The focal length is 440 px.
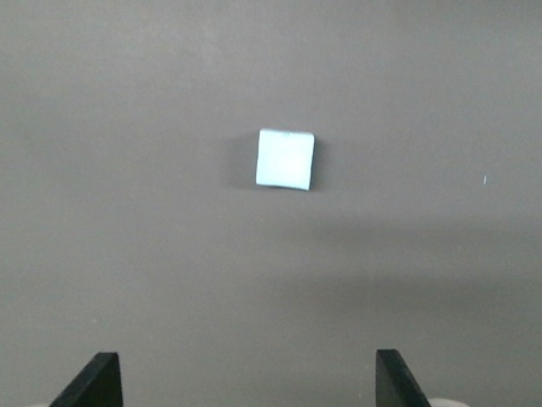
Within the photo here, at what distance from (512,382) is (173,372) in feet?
1.550

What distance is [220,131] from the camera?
544 mm

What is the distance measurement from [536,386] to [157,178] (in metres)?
0.587

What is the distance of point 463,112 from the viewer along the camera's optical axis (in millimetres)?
522

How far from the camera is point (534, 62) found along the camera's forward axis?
50.6cm

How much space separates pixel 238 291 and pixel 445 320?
0.917 feet

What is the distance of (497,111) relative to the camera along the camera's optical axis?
0.520 meters

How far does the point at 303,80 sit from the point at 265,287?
0.880ft

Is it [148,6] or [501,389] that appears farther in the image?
[501,389]

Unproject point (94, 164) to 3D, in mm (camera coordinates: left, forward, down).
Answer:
(225, 560, -49)

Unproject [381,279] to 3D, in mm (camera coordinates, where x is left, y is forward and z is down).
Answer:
(-145, 571, 100)

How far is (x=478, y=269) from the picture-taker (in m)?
0.560

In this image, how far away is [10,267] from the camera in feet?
1.952

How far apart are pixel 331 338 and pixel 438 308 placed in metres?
0.149

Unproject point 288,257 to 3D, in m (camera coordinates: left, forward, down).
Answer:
(-0.023, 0.571, 0.070)

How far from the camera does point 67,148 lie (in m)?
0.558

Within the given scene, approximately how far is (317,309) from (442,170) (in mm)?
240

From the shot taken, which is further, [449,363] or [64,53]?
[449,363]

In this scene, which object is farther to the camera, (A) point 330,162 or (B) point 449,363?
(B) point 449,363

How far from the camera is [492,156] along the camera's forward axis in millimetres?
531

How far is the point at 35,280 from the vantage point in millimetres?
597
